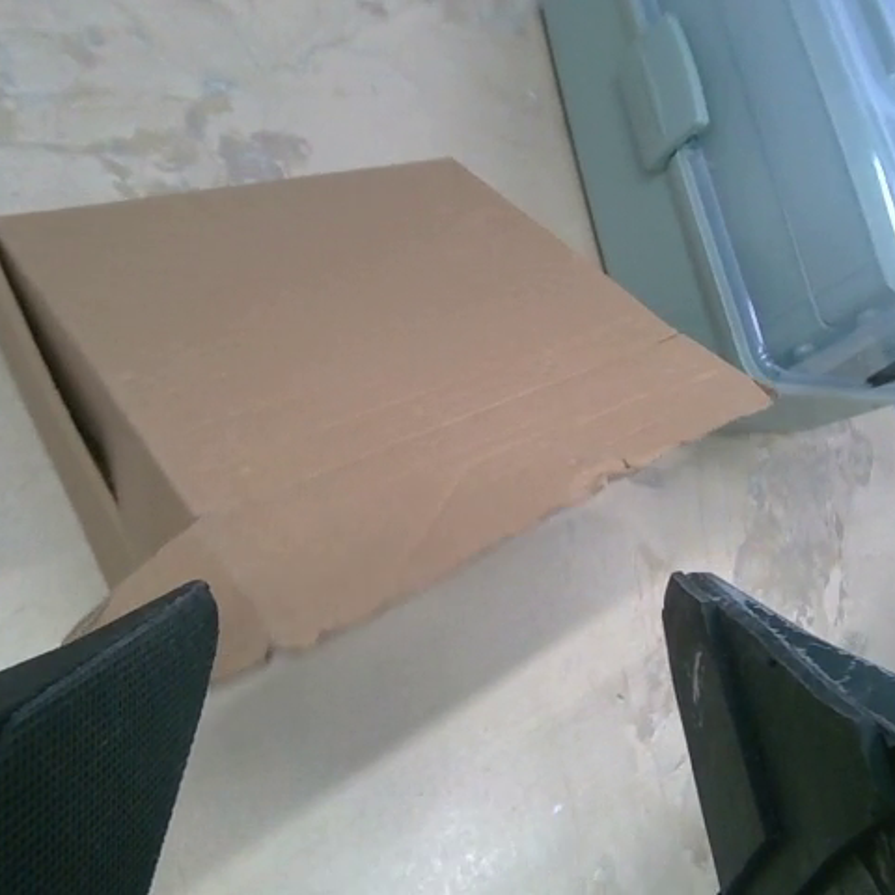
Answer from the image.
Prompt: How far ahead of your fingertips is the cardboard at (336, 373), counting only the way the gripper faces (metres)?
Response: 0.152 metres

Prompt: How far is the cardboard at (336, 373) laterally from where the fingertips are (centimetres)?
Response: 5.3 centimetres left

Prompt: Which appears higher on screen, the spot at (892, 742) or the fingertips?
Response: the fingertips

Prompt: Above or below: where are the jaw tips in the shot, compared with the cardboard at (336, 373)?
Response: below

